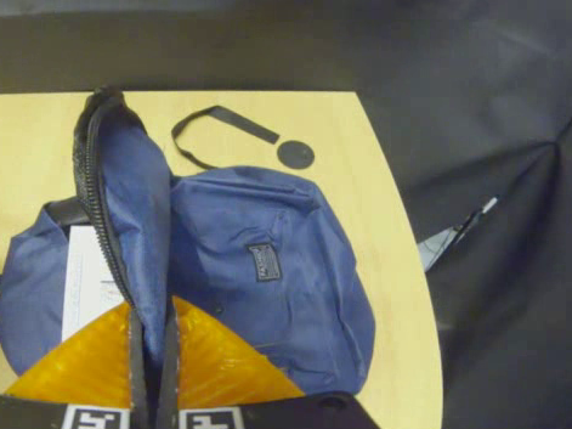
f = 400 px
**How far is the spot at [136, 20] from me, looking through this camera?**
0.464 m.

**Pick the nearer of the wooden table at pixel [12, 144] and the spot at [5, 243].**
The spot at [5, 243].

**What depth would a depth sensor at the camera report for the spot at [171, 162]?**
0.548 m.

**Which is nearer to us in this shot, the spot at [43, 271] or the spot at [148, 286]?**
The spot at [148, 286].

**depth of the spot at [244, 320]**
0.398 m.

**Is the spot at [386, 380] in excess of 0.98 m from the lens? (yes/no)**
No.

